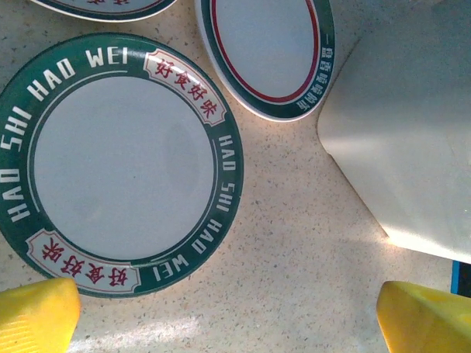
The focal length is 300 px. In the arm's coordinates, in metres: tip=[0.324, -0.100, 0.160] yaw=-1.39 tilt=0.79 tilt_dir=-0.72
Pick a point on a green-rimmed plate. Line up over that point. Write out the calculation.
Green-rimmed plate: at (106, 11)
Going straight down, the gripper lands at: (100, 233)
Error right in the image ≈ 0.001 m
Error up in the image ≈ 0.147 m
Image right, in the arm's axes = (cos(yaw), sin(yaw)) = (cos(-1.39), sin(-1.39)) = (0.180, -0.984)
Image up, in the arm's axes = (-sin(yaw), cos(yaw)) = (0.984, 0.180)
Move = error right * image right + error up * image up = 0.001 * (0.180, -0.984) + 0.147 * (0.984, 0.180) = (0.145, 0.025) m
Goal = tip + move = (0.324, -0.100) + (0.145, 0.025) = (0.469, -0.075) m
Distance to move = sqrt(0.145^2 + 0.025^2) = 0.147 m
Lined up to begin with (within 0.02 m)? 0.147 >= 0.02, so no
